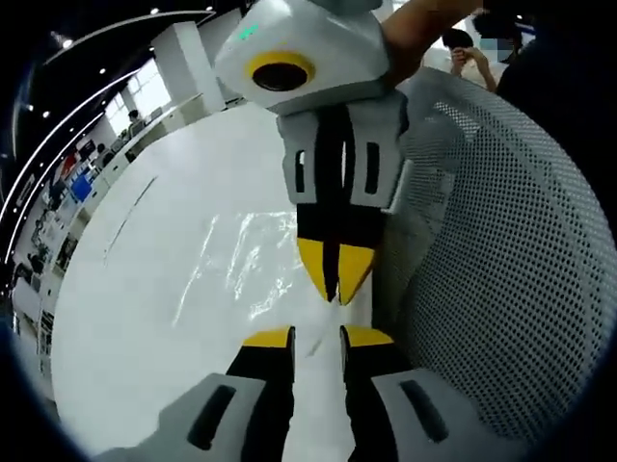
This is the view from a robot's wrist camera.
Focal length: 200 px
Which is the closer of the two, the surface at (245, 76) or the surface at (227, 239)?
The surface at (245, 76) is the nearer one.
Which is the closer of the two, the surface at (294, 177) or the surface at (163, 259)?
The surface at (294, 177) is the nearer one.
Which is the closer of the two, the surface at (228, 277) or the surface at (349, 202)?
The surface at (349, 202) is the nearer one.
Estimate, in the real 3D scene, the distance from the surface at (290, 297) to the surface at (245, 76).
Estimated: 176 mm.
